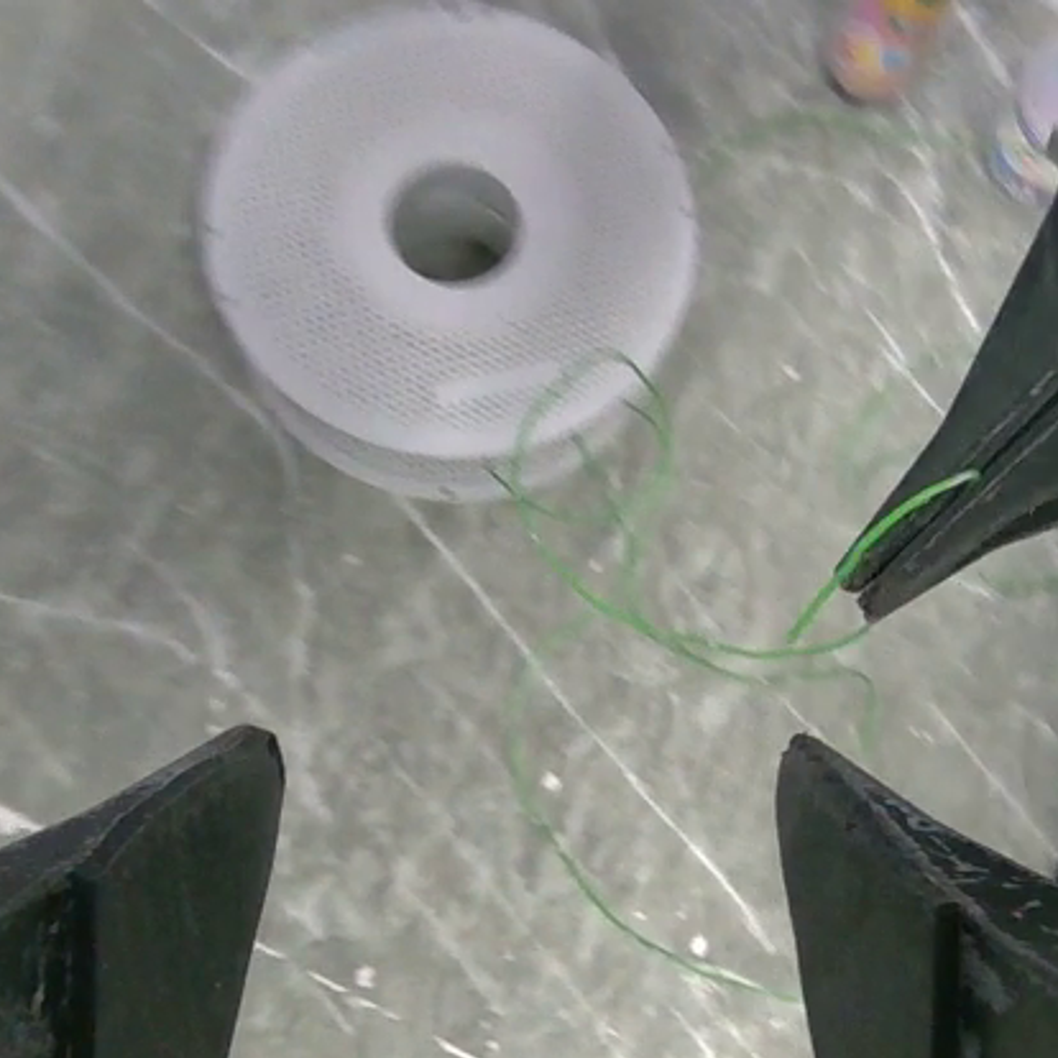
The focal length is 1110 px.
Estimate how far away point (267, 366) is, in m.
0.430
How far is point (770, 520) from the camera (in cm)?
51.3
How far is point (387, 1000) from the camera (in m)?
0.460
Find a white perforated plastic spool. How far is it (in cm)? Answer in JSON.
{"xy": [448, 192], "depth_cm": 47.5}
